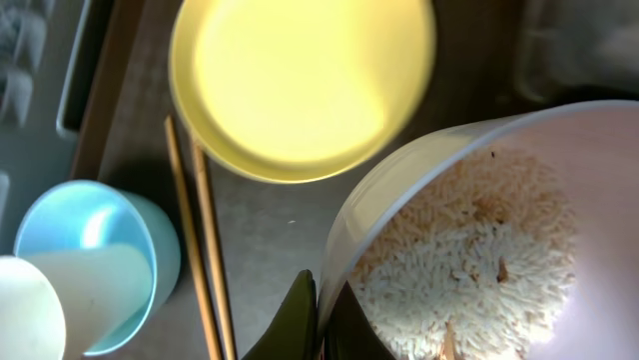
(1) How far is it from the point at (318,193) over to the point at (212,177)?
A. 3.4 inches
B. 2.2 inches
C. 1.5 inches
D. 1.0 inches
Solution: A
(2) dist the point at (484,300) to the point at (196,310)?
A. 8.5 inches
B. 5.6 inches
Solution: A
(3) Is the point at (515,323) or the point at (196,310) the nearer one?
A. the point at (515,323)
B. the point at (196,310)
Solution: A
